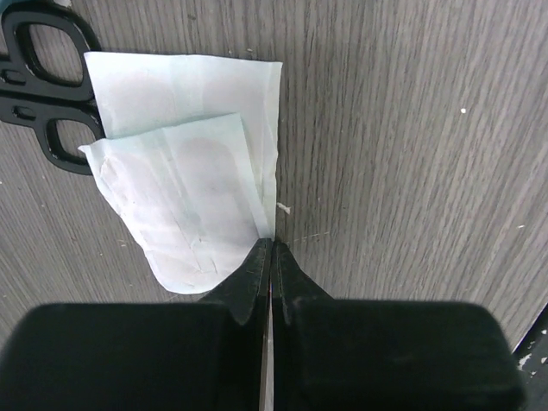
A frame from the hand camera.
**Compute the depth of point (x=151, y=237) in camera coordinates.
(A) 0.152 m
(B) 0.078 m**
(A) 0.152 m

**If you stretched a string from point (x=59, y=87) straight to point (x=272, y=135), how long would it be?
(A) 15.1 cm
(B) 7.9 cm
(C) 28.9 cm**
(B) 7.9 cm

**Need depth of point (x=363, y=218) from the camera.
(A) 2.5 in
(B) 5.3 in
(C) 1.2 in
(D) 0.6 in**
(B) 5.3 in

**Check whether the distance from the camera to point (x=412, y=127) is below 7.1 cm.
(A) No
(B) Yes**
(A) No

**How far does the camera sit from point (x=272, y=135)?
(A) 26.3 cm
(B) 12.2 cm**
(B) 12.2 cm

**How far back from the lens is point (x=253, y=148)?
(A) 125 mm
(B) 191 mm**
(A) 125 mm

